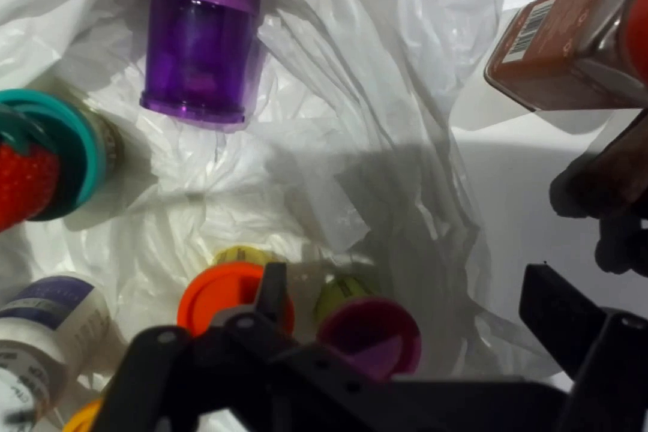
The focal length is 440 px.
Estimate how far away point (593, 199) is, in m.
0.239
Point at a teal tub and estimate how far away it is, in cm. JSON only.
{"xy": [90, 153], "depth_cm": 17.0}
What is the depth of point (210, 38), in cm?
17.9
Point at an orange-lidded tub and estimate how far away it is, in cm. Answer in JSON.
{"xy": [216, 297], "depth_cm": 19.3}
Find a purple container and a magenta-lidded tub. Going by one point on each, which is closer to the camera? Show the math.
Purple container: at (198, 62), depth ~ 18.2 cm
Magenta-lidded tub: at (378, 335), depth ~ 20.8 cm
Comparison: 18.2 < 20.8
Answer: purple container
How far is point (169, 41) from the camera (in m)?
0.179
